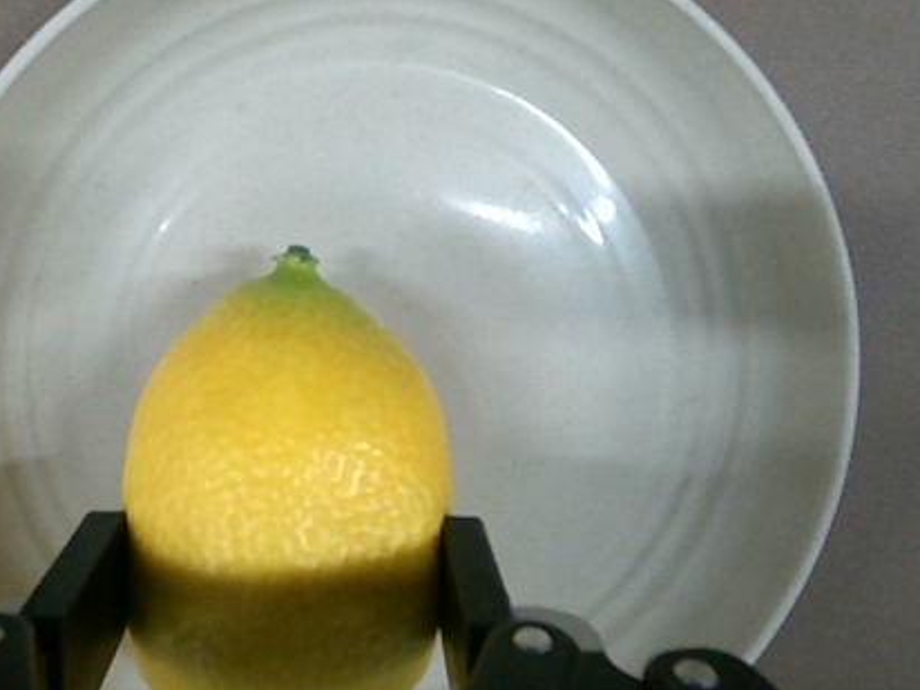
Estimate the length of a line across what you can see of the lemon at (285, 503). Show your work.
Actual span: about 5.5 cm
Edges: (123, 503), (449, 503)
Apparent span = 449 - 123 = 326 px
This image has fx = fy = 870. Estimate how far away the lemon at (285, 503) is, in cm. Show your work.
Distance = focal length * actual span / apparent span = 870 * 5.5 / 326 = 14.7 cm
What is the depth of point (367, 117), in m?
0.187
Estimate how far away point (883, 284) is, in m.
0.210
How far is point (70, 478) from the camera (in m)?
0.185
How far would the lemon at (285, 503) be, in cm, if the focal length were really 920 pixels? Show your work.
Distance = focal length * actual span / apparent span = 920 * 5.5 / 326 = 15.5 cm
